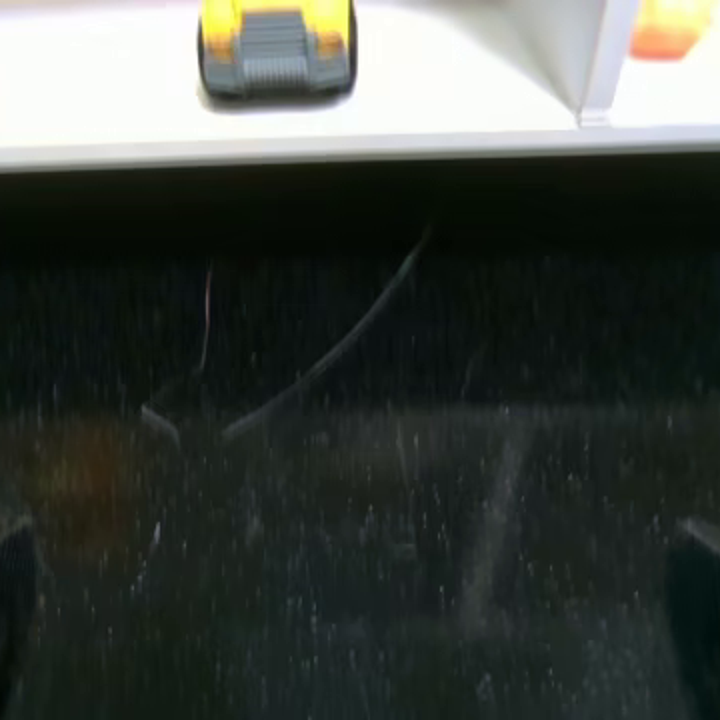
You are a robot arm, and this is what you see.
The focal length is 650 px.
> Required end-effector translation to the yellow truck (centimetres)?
2.8 to the left / 7.3 up / 21.0 forward
